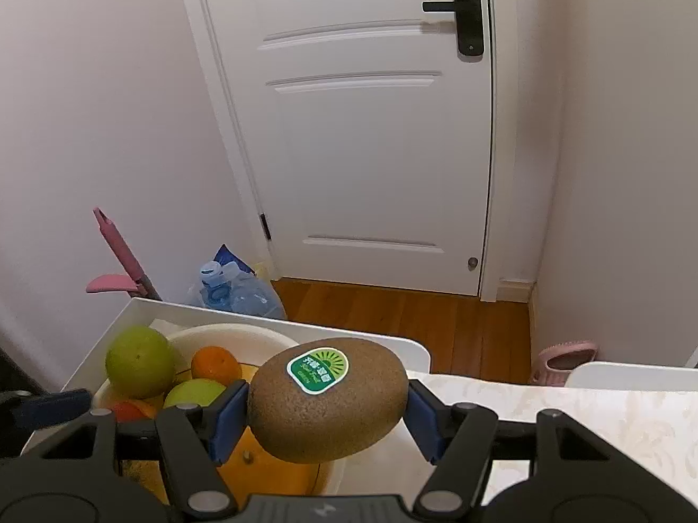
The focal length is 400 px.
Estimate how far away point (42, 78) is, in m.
0.54
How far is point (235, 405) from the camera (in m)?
0.12
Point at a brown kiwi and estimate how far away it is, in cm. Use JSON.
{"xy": [329, 399], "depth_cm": 11.6}
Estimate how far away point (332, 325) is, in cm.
135.5
